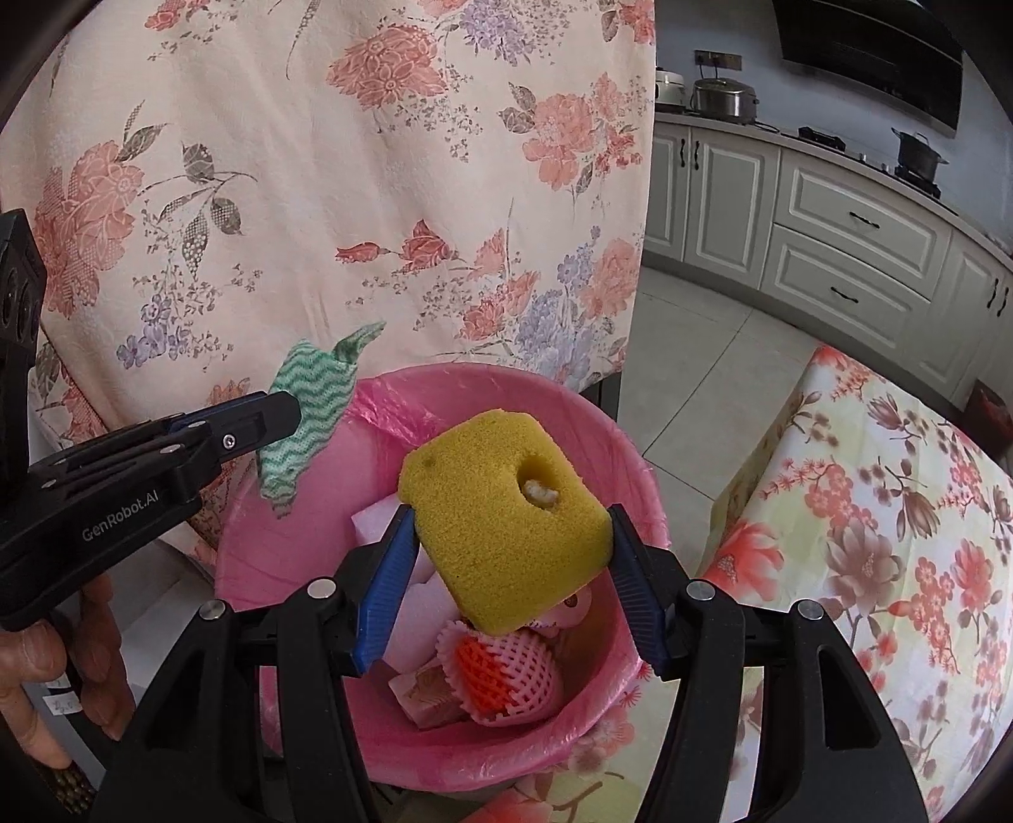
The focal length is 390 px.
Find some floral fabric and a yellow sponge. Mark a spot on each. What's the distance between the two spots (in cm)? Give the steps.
Floral fabric: pixel (233, 181), depth ≈ 16.8 cm
Yellow sponge: pixel (508, 555), depth ≈ 10.3 cm
Offset across the image ≈ 25.9 cm
Depth offset = 16.8 - 10.3 = 6.5 cm
Straight-line distance = √(offset across the image² + depth offset²) = √(25.9² + 6.5²) = 26.7 cm
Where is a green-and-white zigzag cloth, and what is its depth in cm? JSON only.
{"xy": [321, 378], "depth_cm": 14.8}
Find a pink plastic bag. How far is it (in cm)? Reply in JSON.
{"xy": [269, 555], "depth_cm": 20.1}
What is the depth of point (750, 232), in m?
1.220
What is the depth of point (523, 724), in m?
0.189
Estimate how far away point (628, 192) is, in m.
0.430
